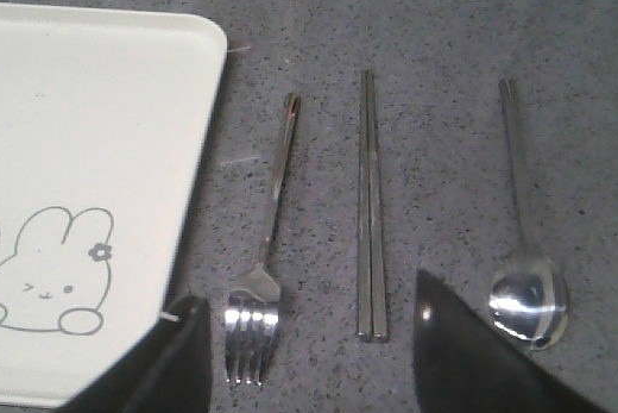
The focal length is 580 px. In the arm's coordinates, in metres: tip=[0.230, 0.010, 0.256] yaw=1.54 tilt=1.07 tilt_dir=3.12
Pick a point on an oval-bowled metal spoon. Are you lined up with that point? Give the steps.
Oval-bowled metal spoon: at (524, 261)
Where the gripper would land if it went straight down: below the picture
Error right in the picture ≈ 0.103 m
Error up in the picture ≈ 0.107 m
Picture right, in the arm's axes = (cos(yaw), sin(yaw)) = (cos(1.54), sin(1.54)) = (0.031, 1.000)
Picture up, in the arm's axes = (-sin(yaw), cos(yaw)) = (-1.000, 0.031)
Move = error right * picture right + error up * picture up = 0.103 * (0.031, 1.000) + 0.107 * (-1.000, 0.031) = (-0.104, 0.106) m
New position = tip + move = (0.230, 0.010) + (-0.104, 0.106) = (0.126, 0.116) m
Length of the move = sqrt((-0.104)^2 + 0.106^2) = 0.148 m
Lined up (within 0.02 m)? 0.148 >= 0.02, so no
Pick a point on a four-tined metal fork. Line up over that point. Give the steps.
Four-tined metal fork: at (263, 283)
Where the gripper would land if it went straight down: below the picture
Error right in the picture ≈ -0.028 m
Error up in the picture ≈ 0.093 m
Picture right, in the arm's axes = (cos(yaw), sin(yaw)) = (cos(1.54), sin(1.54)) = (0.031, 1.000)
Picture up, in the arm's axes = (-sin(yaw), cos(yaw)) = (-1.000, 0.031)
Move = error right * picture right + error up * picture up = -0.028 * (0.031, 1.000) + 0.093 * (-1.000, 0.031) = (-0.094, -0.025) m
New position = tip + move = (0.230, 0.010) + (-0.094, -0.025) = (0.136, -0.015) m
Length of the move = sqrt((-0.094)^2 + (-0.025)^2) = 0.097 m
Lined up before moving (within 0.02 m)? 0.097 >= 0.02, so no
